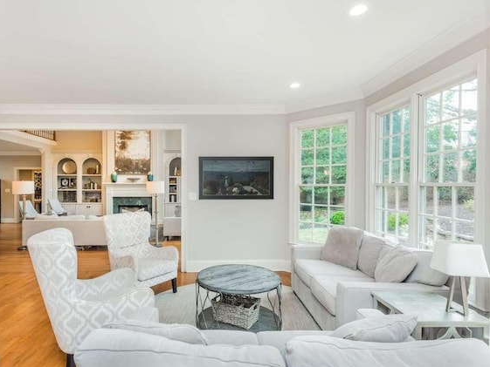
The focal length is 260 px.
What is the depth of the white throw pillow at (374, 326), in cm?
114.6
